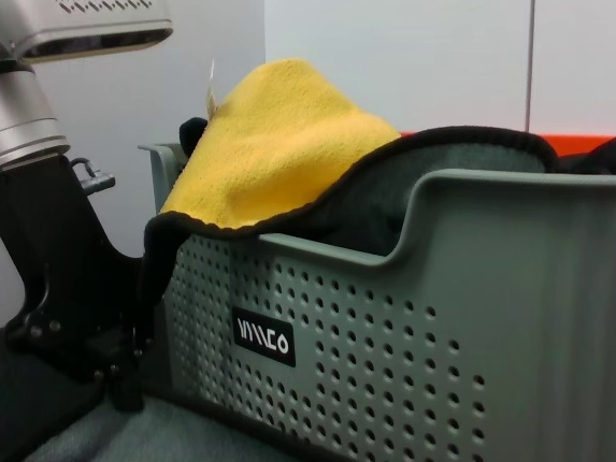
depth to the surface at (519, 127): 0.535 m
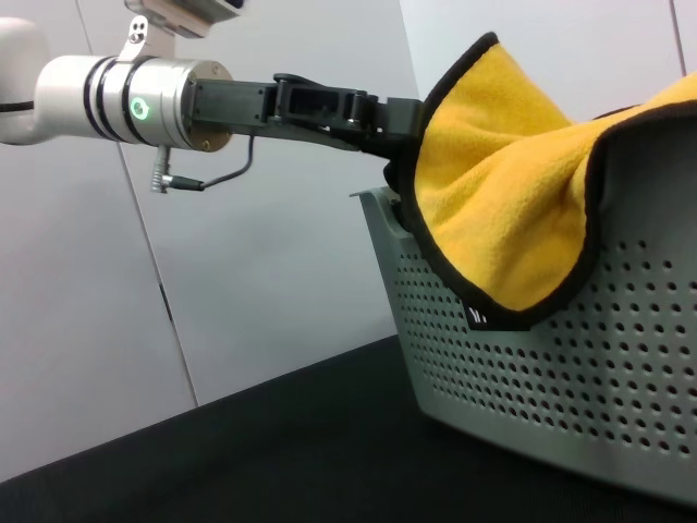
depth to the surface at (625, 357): 0.334 m
